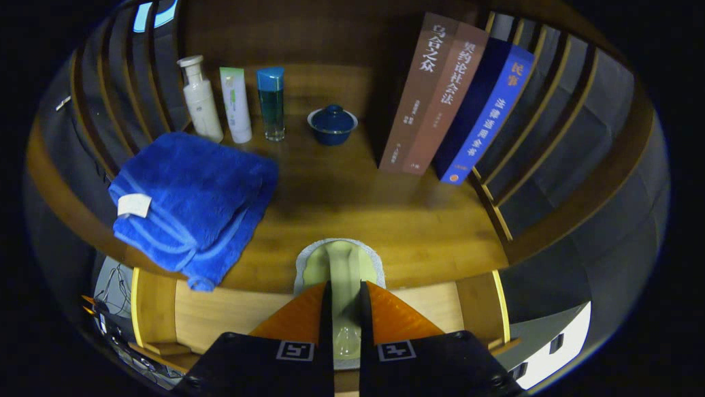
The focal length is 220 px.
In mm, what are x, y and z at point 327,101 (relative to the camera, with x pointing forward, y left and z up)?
(377, 46, 206)

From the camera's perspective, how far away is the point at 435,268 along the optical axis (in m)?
0.238

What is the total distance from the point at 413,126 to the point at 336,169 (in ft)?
0.425

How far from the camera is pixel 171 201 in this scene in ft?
0.560

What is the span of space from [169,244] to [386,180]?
0.962ft

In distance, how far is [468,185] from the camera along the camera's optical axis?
34.2cm

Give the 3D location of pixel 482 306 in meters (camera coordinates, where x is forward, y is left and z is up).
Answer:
(0.253, -0.195, -0.185)

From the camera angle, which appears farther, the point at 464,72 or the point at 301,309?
the point at 464,72

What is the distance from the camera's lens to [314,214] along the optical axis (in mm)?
265

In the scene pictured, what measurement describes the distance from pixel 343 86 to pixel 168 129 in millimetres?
324

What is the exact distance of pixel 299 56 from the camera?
0.286m

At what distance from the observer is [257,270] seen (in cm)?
20.8

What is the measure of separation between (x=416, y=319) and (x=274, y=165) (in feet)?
0.786

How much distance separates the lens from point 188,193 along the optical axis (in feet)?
0.594

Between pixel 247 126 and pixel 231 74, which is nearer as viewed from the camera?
pixel 231 74

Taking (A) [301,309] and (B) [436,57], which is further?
(B) [436,57]

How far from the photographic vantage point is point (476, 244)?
0.874 ft

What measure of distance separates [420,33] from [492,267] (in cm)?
33.0

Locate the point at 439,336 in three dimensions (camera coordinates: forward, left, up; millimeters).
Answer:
(64, -33, -60)

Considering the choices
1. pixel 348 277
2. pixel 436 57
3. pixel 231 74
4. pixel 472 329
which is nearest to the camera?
pixel 348 277

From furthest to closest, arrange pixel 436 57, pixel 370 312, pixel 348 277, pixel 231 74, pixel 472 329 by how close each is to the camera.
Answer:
pixel 472 329, pixel 231 74, pixel 436 57, pixel 348 277, pixel 370 312

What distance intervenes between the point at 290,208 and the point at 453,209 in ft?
0.746

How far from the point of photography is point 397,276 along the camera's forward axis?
0.743ft
